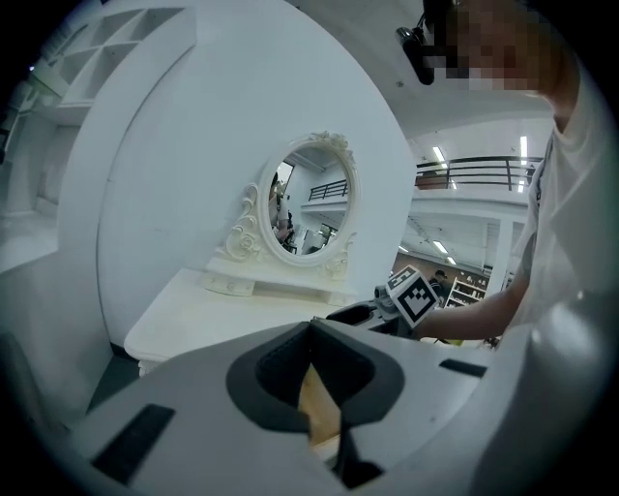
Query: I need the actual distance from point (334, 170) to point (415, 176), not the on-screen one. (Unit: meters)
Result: Approximately 0.951m.
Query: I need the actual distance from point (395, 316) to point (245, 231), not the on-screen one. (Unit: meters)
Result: Approximately 0.567m.
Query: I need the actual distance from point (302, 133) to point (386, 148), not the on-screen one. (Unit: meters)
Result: Approximately 0.642m.
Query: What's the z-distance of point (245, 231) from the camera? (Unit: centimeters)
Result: Approximately 56.6cm.
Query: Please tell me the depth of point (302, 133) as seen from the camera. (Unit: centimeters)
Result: Approximately 60.1cm.
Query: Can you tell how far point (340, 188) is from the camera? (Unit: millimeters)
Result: Approximately 774mm.
